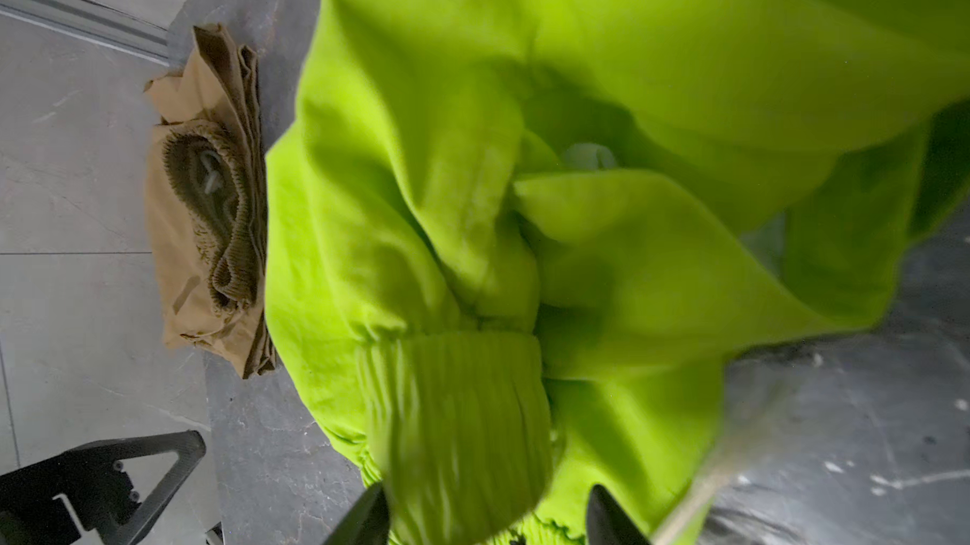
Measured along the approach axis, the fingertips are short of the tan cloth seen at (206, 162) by 30.8 cm.
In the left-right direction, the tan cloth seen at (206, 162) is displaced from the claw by 27.1 cm left.
